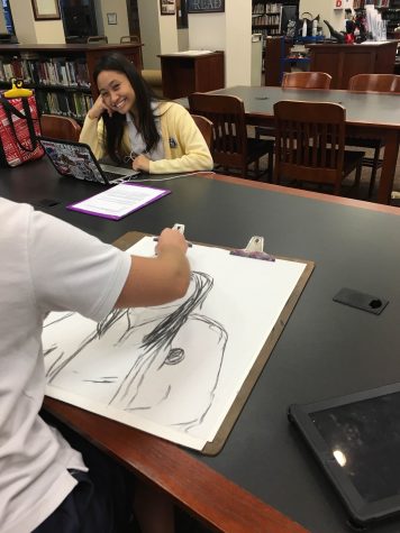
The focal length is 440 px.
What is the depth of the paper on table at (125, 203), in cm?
136.8
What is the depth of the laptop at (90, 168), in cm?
154.7
